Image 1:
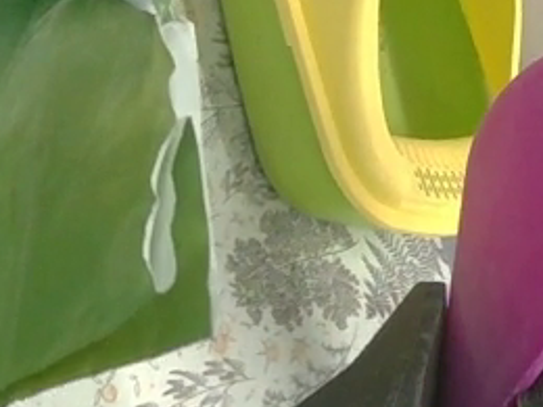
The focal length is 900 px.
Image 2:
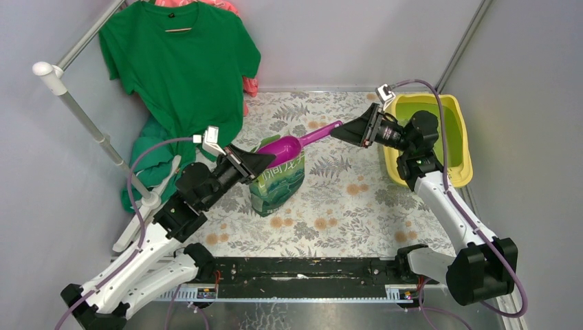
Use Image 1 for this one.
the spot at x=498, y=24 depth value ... 30.4 inches.
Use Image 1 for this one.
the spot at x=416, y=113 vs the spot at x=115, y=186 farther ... The spot at x=416, y=113.
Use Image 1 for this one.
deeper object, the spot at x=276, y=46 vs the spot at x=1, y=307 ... The spot at x=276, y=46.
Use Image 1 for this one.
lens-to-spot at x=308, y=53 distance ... 23.3 inches.
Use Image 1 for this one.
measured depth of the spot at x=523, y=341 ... 4.2 inches.
